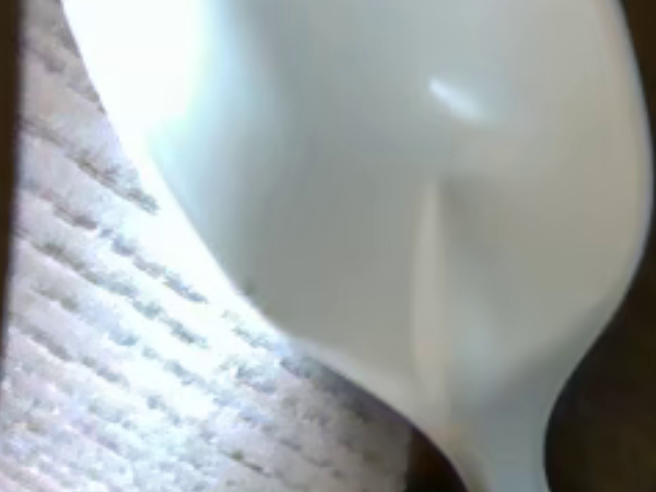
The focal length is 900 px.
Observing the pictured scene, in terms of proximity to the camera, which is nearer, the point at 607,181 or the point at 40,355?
the point at 607,181

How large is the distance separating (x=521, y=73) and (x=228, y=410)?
4.7 cm

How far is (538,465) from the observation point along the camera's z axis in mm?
85

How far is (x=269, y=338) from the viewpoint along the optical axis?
8.8 centimetres

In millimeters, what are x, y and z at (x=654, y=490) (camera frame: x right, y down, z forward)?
(33, 26, 89)

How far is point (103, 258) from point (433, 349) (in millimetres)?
31

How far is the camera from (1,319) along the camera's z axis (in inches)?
3.68

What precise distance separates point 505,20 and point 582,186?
1.5cm

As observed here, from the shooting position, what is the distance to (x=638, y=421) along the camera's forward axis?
0.280 ft

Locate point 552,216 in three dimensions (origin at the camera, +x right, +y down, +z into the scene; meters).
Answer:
(0.018, -0.002, 0.071)

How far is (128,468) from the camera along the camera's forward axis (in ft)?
0.33

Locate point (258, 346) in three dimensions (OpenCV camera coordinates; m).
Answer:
(-0.006, 0.009, 0.089)

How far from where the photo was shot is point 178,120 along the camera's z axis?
0.07m

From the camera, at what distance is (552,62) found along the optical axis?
65mm

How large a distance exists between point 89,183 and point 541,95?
0.04 meters

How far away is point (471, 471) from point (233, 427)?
24 mm

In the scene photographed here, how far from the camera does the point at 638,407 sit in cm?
8.4

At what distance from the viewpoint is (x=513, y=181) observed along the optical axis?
7.0 centimetres

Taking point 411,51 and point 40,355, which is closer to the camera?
point 411,51
